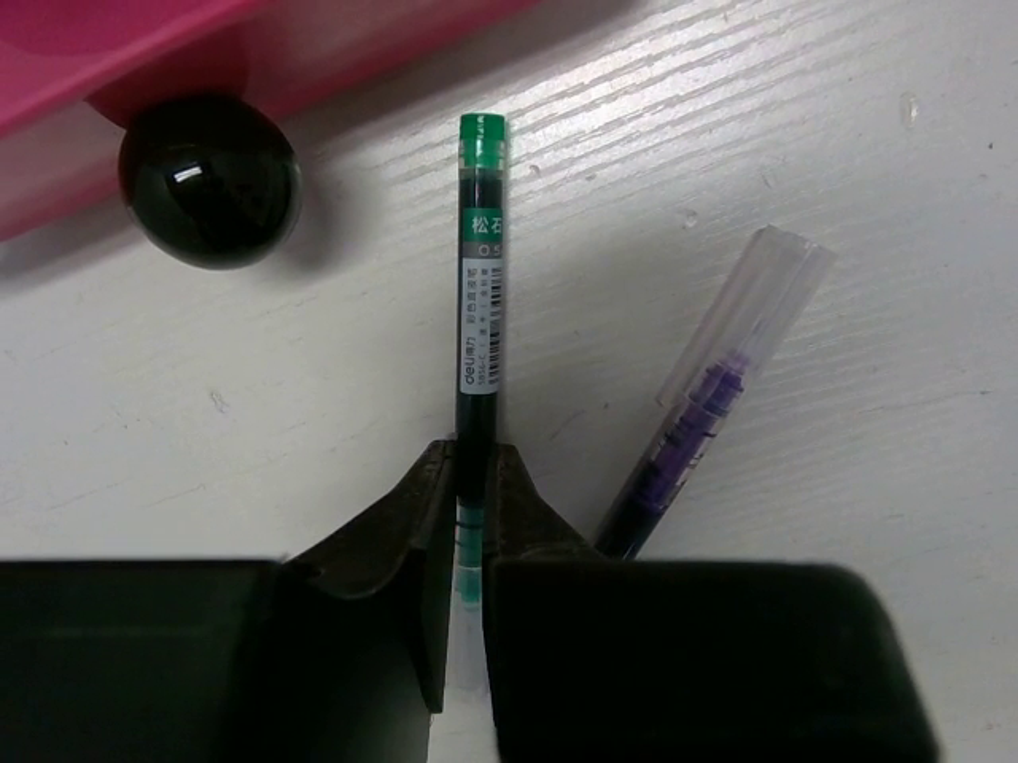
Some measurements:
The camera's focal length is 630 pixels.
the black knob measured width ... 3.0 cm
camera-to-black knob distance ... 10.5 cm
